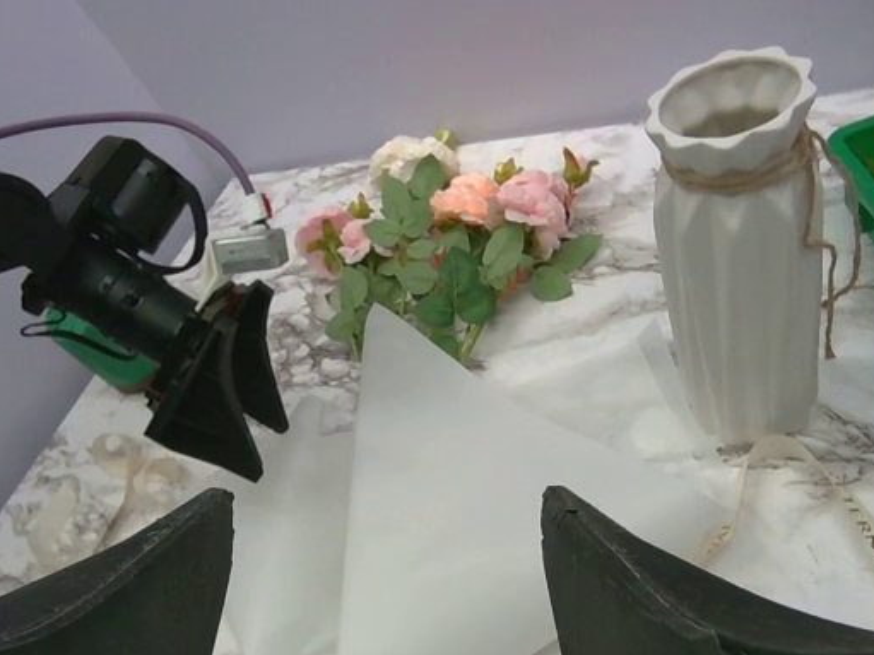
> Left or right: which lateral move takes the gripper toward the vase @ <727, 118>?
right
> Does a 20 inches forward stroke of the gripper leave the fingertips short of the vase @ <727, 118>? Answer yes or no.
no
